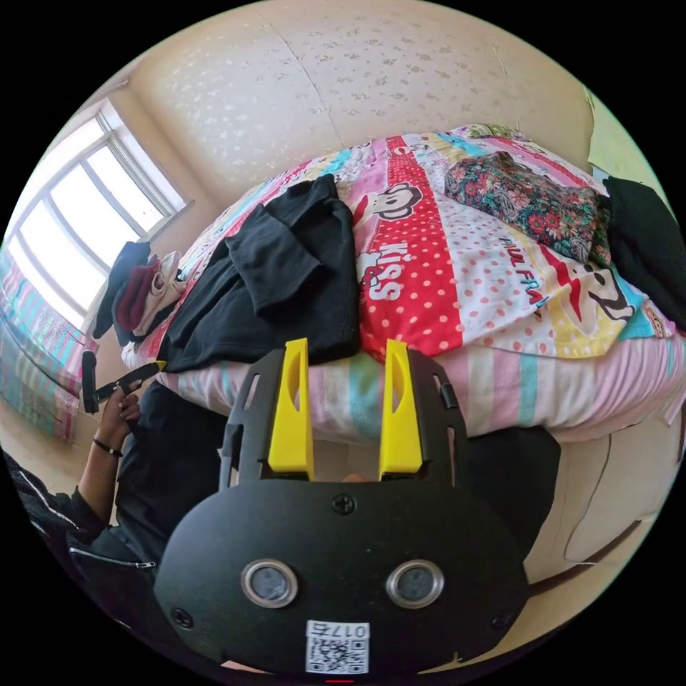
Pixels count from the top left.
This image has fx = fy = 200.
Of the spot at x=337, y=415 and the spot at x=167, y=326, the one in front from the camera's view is the spot at x=337, y=415.
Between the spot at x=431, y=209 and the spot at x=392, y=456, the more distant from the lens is the spot at x=431, y=209.
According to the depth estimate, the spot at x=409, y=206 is 31.8 centimetres from the camera.
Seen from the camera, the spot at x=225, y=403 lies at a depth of 28.1 centimetres.
